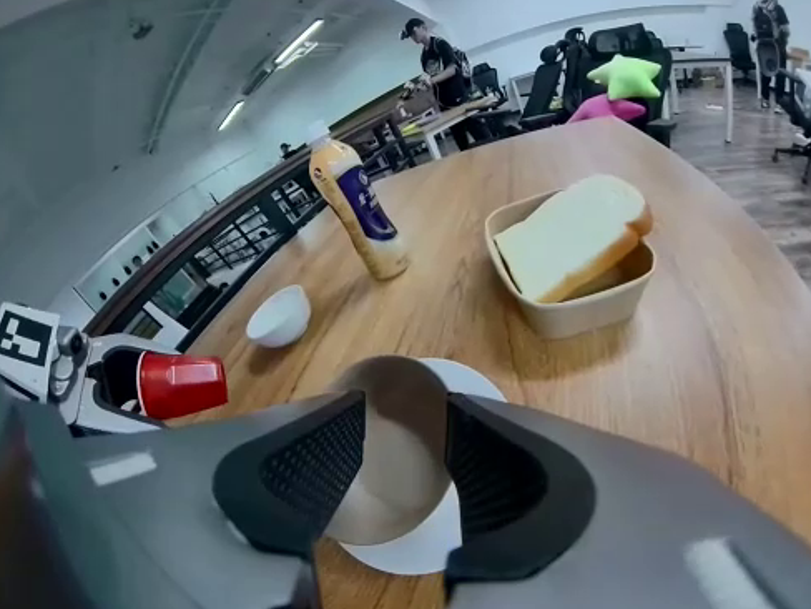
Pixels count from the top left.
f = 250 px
[request] The bottle — how long is it? Answer in cm. A rough figure will do. Write numbers in words.
[reply] twenty-two centimetres
[request] need width of the bottle
Answer in cm. A rough figure will do. Write numbers in words.
[reply] five centimetres
[request] Camera-to-bottle range? Answer in cm. A rough figure will do. Write numbers in words.
[reply] twenty-six centimetres
[request] Find the depth of the small white bowl located at 268,318. Answer in cm. A rough figure will do. Write numbers in words.
[reply] thirty-five centimetres
